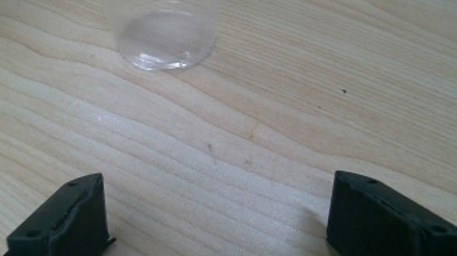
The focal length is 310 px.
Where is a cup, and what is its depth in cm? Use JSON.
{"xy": [161, 28], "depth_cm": 15.7}
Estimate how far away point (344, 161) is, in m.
0.12
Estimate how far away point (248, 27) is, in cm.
15.8
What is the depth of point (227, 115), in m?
0.13
